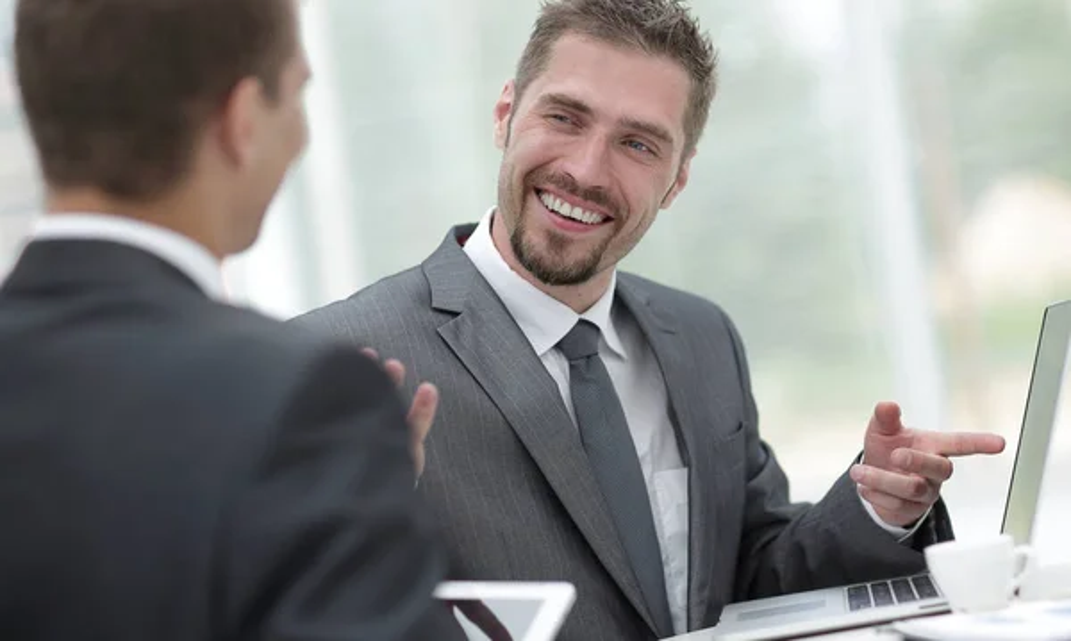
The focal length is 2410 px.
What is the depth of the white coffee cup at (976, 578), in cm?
152.5
